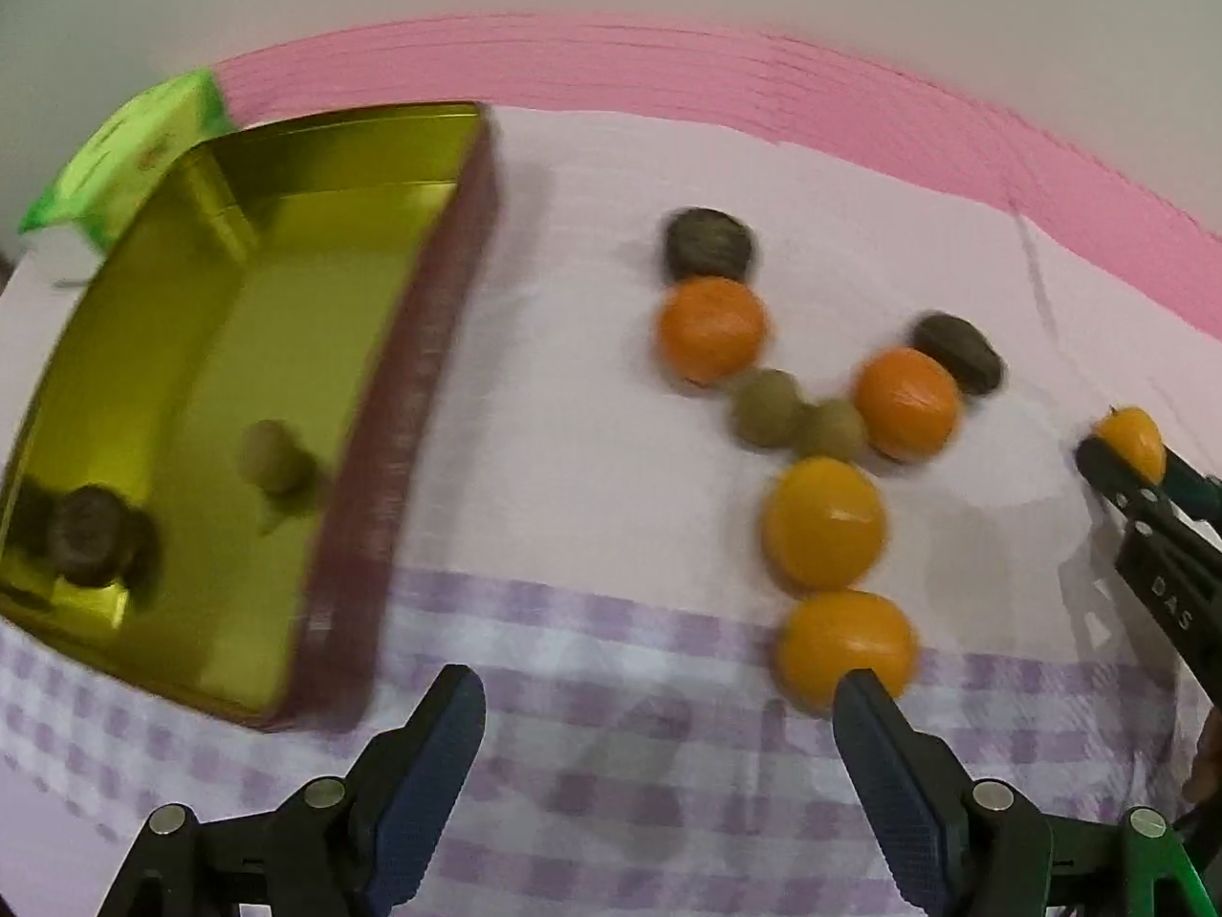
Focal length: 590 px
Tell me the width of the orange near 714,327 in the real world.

Roughly 1.4 in

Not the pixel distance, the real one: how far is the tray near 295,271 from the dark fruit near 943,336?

Roughly 10.7 in

